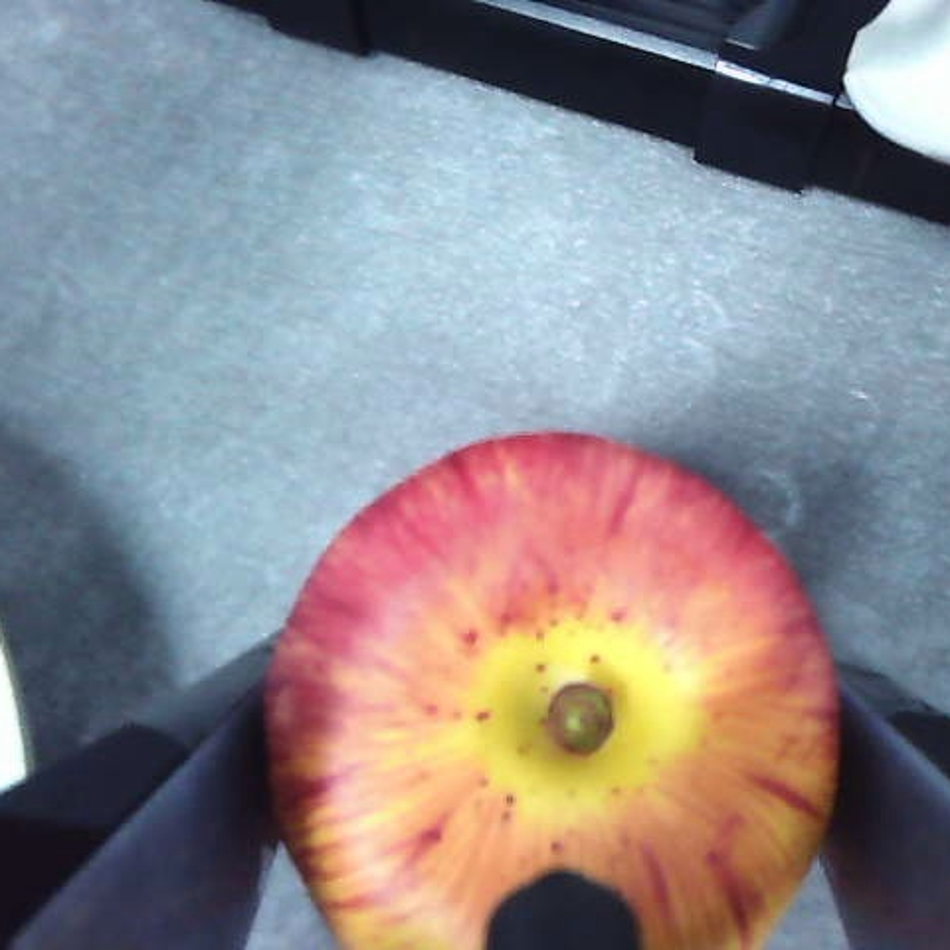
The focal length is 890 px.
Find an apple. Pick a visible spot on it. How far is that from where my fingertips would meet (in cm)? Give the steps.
Where the fingertips would meet: at (547, 644), depth: about 13.4 cm
Apple: at (553, 662), depth: about 9.4 cm
Ahead = object depth - fingertip depth = 9.4 - 13.4 = -4.0 cm
Right of the fingertips: about 0.1 cm
Down from the fingertips: about -0.6 cm
Total distance = sqrt(ahead^2 + right^2 + down^2) = sqrt((-4.0)^2 + 0.1^2 + (-0.6)^2) = 4.0 cm
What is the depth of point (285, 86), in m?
0.20
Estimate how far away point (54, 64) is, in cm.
20.6
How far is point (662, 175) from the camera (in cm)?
18.8
